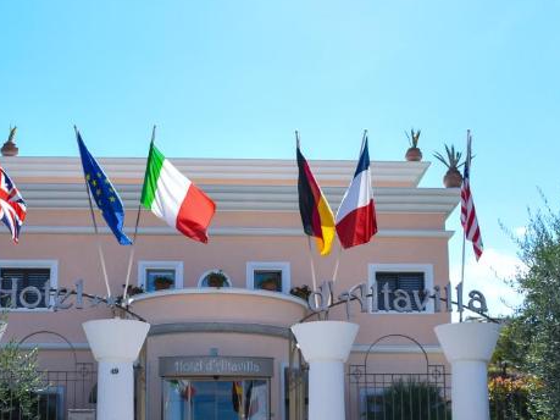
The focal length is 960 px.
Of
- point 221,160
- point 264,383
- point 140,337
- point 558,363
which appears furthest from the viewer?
point 221,160

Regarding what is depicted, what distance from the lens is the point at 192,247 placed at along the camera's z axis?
23.6m

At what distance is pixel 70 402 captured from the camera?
66.6ft

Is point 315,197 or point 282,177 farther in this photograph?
point 282,177

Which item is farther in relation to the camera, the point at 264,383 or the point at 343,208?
the point at 264,383

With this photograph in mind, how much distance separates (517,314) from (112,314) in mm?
12880

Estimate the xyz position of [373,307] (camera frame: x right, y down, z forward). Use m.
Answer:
(2.29, 2.38, 23.38)

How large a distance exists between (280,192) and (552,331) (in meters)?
14.5

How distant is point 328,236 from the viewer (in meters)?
14.1

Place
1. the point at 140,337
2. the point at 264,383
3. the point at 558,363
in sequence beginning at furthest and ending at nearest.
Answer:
the point at 264,383
the point at 140,337
the point at 558,363

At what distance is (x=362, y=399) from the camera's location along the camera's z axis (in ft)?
69.2

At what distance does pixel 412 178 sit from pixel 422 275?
10.6ft

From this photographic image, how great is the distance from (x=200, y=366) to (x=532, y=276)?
11093mm

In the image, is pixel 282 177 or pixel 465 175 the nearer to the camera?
pixel 465 175

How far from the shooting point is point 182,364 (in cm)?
2006

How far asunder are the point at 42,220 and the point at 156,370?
515 cm

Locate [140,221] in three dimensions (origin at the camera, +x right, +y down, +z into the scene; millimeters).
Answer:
(-3503, 295, 24006)

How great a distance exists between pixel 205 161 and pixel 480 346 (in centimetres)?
1420

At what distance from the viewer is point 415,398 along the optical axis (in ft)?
65.0

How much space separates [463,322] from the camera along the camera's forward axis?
503 inches

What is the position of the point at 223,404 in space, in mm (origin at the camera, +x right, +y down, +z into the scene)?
(-1234, 4278, 20742)

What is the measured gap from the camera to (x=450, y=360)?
12.8 metres

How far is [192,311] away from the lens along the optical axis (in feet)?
67.6
